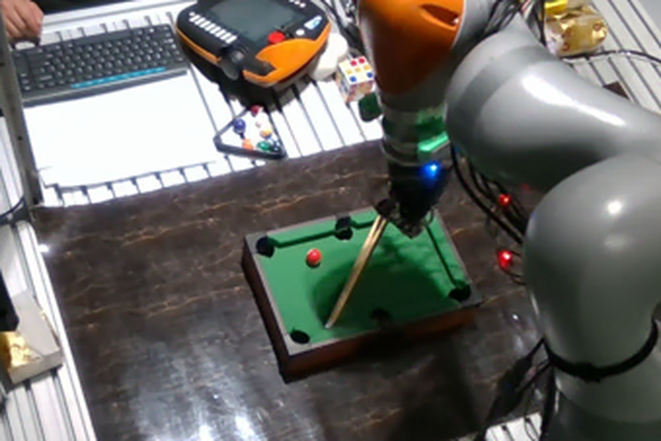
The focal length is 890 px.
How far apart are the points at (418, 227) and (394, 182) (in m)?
0.13
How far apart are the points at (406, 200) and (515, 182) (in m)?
0.36
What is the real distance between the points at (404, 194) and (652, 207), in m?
0.53
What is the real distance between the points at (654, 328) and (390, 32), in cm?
43.8
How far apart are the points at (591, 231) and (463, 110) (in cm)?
22.7
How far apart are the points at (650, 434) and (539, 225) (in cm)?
24.9
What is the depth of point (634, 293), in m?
0.77
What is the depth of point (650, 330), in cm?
81.2
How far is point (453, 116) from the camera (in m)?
0.93
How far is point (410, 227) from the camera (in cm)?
132.4
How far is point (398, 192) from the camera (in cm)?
124.1
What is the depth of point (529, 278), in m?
0.81
